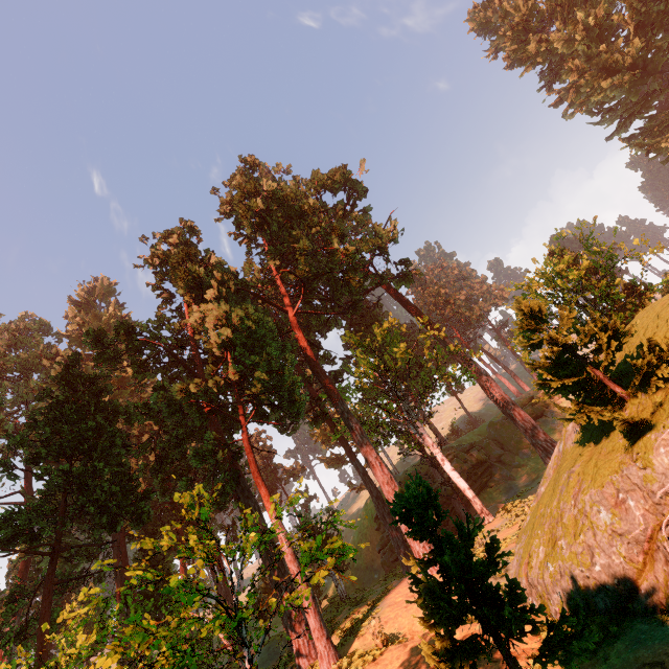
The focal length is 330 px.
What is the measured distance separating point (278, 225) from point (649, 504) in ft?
103

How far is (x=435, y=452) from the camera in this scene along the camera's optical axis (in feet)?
80.2

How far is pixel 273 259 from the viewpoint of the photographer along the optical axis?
32250 millimetres

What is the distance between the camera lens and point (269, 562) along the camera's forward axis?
17.4 m

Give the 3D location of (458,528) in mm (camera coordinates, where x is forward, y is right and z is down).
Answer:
(4492, 1664, 2604)

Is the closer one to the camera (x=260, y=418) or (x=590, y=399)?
(x=590, y=399)

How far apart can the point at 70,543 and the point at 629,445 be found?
56351 mm

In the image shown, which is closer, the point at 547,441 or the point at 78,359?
the point at 78,359

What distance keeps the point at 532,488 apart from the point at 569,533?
28.3 metres

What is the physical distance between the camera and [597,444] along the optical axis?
8.60 m

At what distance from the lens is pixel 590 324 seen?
8.95m

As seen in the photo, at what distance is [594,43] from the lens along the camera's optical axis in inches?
1950

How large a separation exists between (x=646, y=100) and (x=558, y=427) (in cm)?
5223

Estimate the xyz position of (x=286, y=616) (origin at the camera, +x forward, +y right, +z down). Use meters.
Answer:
(16.06, -2.28, 13.53)

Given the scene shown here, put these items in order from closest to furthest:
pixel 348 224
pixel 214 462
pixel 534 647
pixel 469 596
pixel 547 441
pixel 469 596 < pixel 534 647 < pixel 214 462 < pixel 547 441 < pixel 348 224

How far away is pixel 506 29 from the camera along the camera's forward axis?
58.6 metres

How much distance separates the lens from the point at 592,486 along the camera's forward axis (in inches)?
299

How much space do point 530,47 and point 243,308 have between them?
69594mm

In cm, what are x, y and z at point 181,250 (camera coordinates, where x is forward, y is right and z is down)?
(2655, -1215, -668)

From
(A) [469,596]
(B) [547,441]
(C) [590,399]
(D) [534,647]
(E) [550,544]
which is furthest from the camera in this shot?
(B) [547,441]

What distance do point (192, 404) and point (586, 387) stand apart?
62.0 ft

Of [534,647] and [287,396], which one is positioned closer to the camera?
[534,647]

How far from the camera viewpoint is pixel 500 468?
1452 inches
